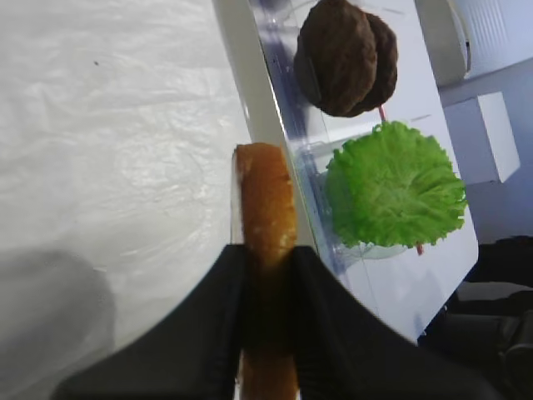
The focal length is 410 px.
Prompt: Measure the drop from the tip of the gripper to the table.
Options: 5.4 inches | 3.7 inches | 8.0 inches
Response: 5.4 inches

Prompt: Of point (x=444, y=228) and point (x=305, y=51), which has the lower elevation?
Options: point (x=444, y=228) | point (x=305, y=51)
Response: point (x=305, y=51)

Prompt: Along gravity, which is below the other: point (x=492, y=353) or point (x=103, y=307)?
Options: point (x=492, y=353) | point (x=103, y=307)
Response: point (x=103, y=307)

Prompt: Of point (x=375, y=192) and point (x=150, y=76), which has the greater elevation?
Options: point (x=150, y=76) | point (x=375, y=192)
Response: point (x=375, y=192)

